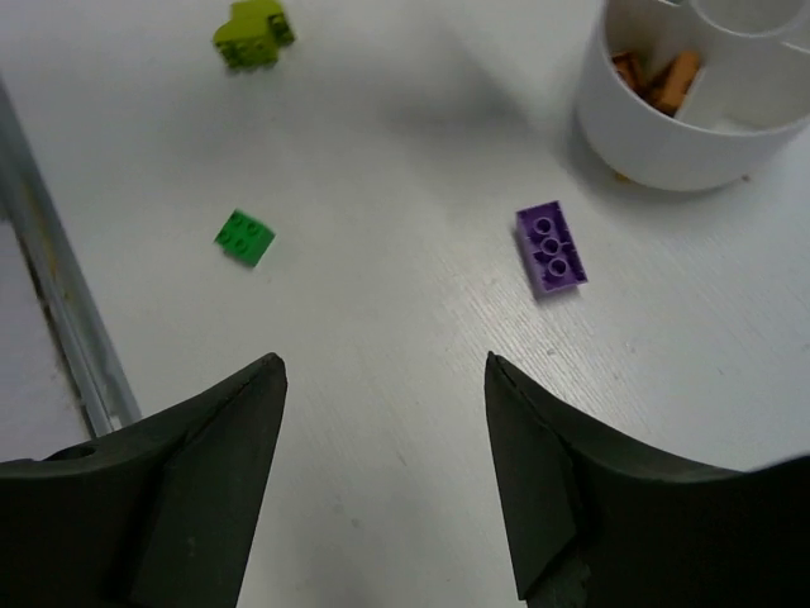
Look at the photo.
Which way would a fan aimed from the purple lego at x=554, y=269 at the green lego at x=243, y=237 push the air, left or right as seen by the camera?
[A] right
[B] left
Answer: B
To help someone find the green lego at x=243, y=237, should I tell them to look left of the purple lego at x=554, y=269 in the image?
[A] yes
[B] no
Answer: A
